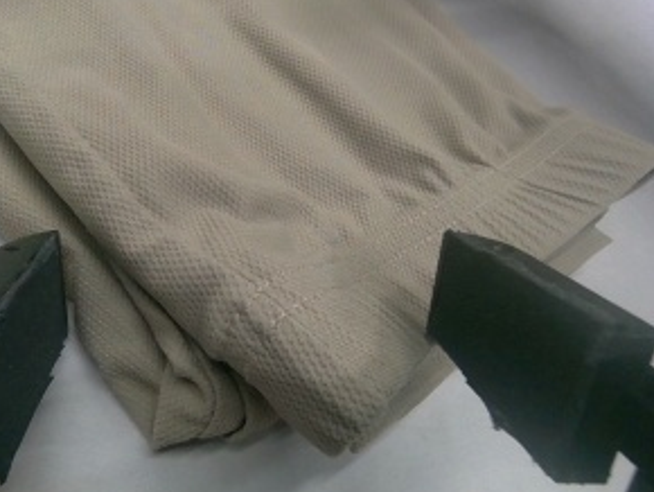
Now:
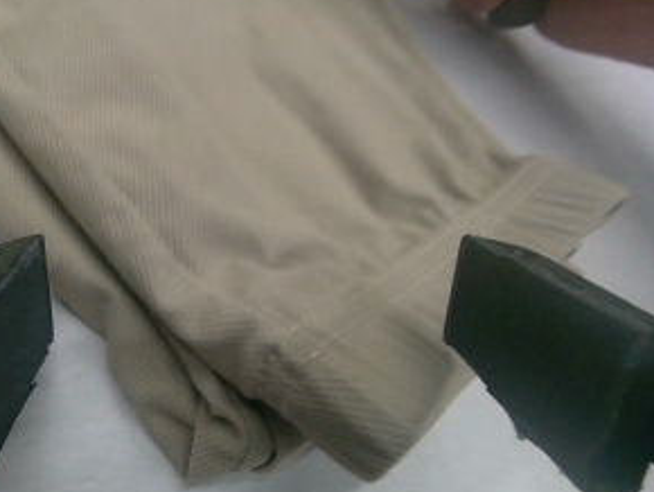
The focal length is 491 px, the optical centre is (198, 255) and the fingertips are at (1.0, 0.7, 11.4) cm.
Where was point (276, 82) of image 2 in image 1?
[260, 38]
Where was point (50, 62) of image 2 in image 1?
[23, 25]
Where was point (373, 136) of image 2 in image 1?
[370, 96]
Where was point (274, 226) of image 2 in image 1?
[250, 180]
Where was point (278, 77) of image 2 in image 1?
[263, 33]
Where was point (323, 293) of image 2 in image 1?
[299, 254]
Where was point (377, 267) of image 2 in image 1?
[363, 232]
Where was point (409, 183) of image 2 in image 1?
[410, 143]
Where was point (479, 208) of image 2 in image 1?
[490, 172]
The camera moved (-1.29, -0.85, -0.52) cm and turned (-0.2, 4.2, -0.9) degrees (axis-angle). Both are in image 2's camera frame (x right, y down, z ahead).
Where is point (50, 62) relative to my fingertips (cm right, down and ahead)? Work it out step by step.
In image 1: (23, 25)
Lens distortion: small
With the camera's turn undone = (23, 25) rotated by (0.2, -4.2, 0.9) degrees = (-15, 13)
Shift in x = -15 - 50 = -65 px
Pixels from centre = -15 - 198 = -213 px
Depth = (focal length * move right - pixels from centre * move ahead) / shift = (491 * (-1.29) - (-213) * (-0.52)) / (-65) = (-633.39 - 110.76) / (-65) = -744.15 / (-65) = 11.4 cm
Right of the camera = (x - centre x) * depth / focal length = (50 - 198) * 11.4 / 491 = -3.4 cm
Down from the camera = (y - centre y) * depth / focal length = (62 - 255) * 11.4 / 491 = -4.5 cm
Offset = (right, down, depth) - fingertips = (-3.4, -4.5, 11.4) - (1.0, 0.7, 11.4) = (-4.4, -5.2, 0.0) cm
Between the fingers? no
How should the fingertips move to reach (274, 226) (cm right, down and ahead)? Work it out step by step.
In image 1: (250, 180)
Lens distortion: small
With the camera's turn undone = (250, 180) rotated by (0.2, -4.2, 0.9) degrees = (215, 179)
Shift in x = 215 - 274 = -59 px
Pixels from centre = 215 - 198 = 17 px
Depth = (focal length * move right - pixels from centre * move ahead) / shift = (491 * (-1.29) - 17 * (-0.52)) / (-59) = (-633.39 - (-8.84)) / (-59) = -624.55 / (-59) = 10.6 cm
Right of the camera = (x - centre x) * depth / focal length = (274 - 198) * 10.6 / 491 = 1.6 cm
Down from the camera = (y - centre y) * depth / focal length = (226 - 255) * 10.6 / 491 = -0.6 cm
Offset = (right, down, depth) - fingertips = (1.6, -0.6, 10.6) - (1.0, 0.7, 11.4) = (0.6, -1.3, -0.8) cm
Between the fingers? maybe
